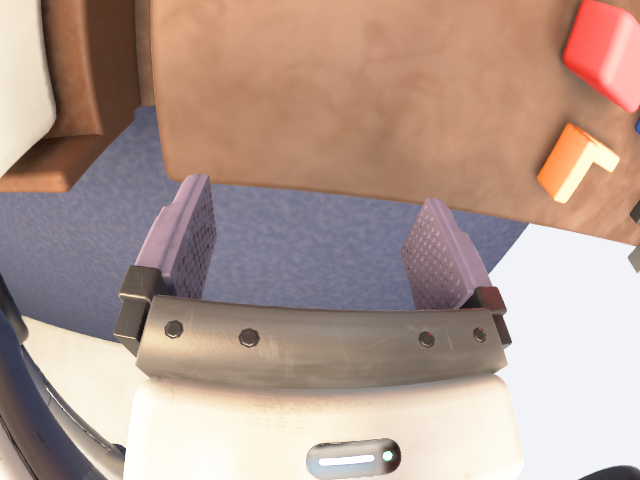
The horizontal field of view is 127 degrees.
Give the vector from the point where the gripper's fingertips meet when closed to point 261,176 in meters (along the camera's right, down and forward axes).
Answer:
(-0.037, -0.031, 0.052)

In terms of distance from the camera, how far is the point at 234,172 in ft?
0.587

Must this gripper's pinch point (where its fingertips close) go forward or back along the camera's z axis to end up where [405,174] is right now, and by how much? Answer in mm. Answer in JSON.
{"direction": "forward", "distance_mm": 54}

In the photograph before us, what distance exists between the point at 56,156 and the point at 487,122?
803 millimetres

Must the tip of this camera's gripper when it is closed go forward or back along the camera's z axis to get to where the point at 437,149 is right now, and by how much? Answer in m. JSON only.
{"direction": "forward", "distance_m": 0.040}

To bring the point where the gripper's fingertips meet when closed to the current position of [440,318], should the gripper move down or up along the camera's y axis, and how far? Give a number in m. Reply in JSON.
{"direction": "down", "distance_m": 0.032}

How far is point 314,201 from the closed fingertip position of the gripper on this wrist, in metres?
1.166

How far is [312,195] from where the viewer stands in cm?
126.0

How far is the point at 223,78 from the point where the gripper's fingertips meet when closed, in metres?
0.092

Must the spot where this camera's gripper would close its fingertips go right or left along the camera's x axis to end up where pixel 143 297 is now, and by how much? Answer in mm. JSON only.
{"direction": "left", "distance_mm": 46}

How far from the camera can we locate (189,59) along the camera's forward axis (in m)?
0.122

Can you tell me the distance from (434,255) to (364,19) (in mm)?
119

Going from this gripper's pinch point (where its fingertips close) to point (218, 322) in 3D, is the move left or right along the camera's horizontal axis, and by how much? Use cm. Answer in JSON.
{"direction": "left", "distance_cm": 2.2}

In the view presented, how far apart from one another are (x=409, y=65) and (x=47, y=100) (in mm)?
757

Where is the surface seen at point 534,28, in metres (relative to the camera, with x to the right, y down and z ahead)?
(0.127, -0.125, 0.103)

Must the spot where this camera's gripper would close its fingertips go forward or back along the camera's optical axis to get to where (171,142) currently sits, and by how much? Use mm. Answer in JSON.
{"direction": "forward", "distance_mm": 27}

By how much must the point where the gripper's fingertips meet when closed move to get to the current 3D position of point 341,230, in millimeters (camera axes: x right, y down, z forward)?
(108, -36, 1295)

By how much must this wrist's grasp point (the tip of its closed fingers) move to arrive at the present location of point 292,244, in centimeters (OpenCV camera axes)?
(-14.1, 3.4, 135.6)

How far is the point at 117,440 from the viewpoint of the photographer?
1870 millimetres

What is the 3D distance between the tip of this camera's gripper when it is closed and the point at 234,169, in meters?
0.079
